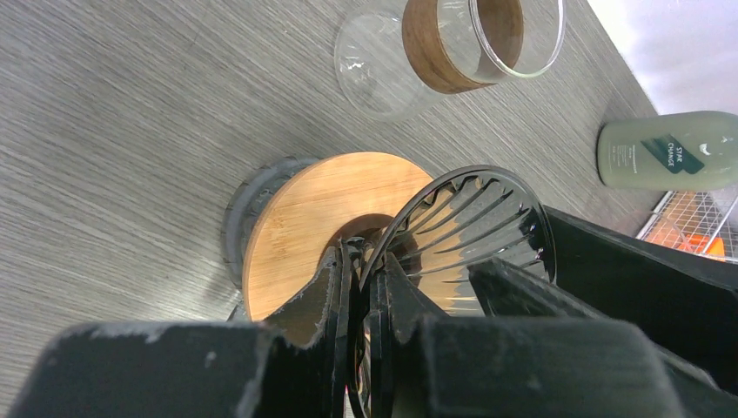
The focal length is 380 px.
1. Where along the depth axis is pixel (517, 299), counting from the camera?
~126 mm
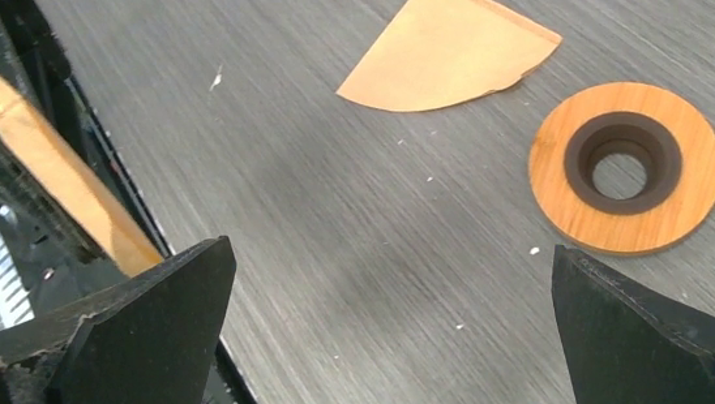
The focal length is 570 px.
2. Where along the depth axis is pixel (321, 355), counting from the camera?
~352 mm
